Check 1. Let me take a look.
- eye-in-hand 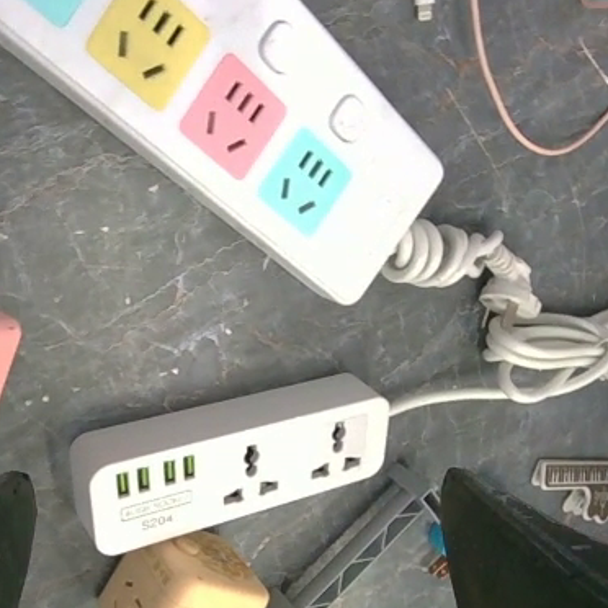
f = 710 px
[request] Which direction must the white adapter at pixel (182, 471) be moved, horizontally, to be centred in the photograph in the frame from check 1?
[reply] Right
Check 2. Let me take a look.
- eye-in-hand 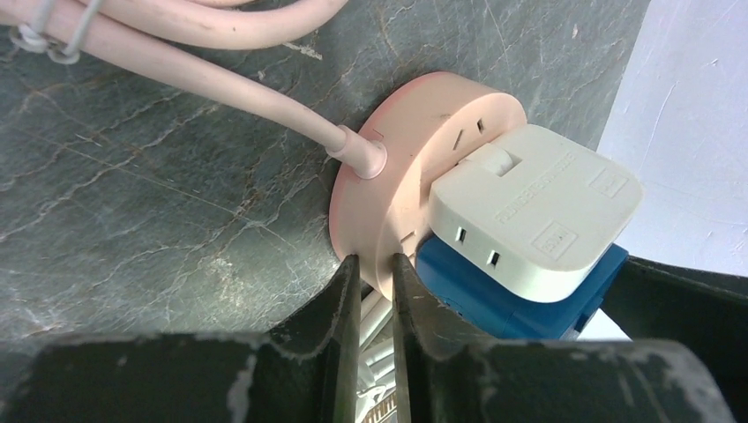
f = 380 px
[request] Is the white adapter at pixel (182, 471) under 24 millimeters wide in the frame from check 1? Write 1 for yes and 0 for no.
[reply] 0
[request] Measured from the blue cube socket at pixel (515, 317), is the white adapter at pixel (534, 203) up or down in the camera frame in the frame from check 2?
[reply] Up
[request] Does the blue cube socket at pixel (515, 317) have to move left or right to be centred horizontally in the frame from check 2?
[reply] Left
